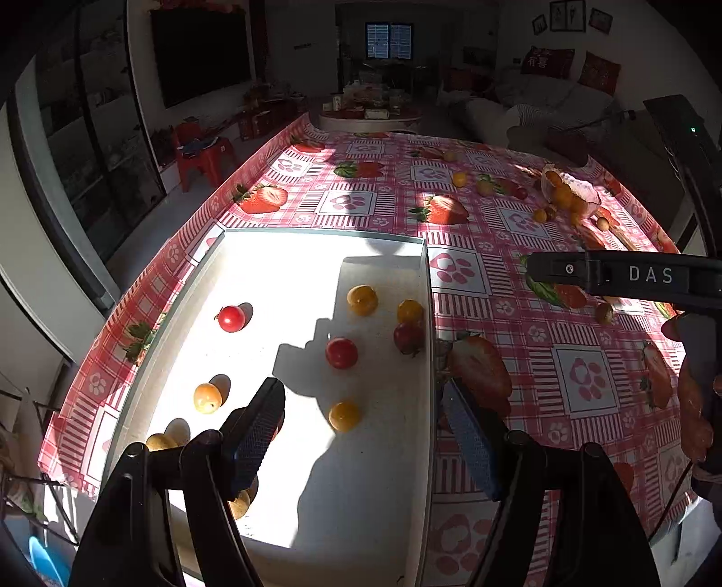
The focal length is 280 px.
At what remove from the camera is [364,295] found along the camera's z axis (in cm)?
22.0

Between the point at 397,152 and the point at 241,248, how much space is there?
38.9 centimetres

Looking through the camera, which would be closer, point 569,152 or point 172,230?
point 569,152

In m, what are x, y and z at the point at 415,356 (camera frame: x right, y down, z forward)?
(0.039, 0.035, 0.204)

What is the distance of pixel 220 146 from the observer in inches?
62.55

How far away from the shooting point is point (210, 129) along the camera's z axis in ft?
6.548

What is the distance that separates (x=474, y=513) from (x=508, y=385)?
0.100 m

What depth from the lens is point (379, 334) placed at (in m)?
0.217

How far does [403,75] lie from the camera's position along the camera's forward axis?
3.574 metres

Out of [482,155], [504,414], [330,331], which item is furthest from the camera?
[482,155]

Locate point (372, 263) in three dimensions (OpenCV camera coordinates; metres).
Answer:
(0.008, -0.044, 0.268)

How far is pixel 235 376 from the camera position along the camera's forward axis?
0.191 metres

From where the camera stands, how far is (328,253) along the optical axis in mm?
266

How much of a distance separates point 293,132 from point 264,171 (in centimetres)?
18.5

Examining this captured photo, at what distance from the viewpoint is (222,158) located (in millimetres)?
1728

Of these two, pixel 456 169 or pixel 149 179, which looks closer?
pixel 456 169

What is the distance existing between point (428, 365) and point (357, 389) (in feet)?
0.173
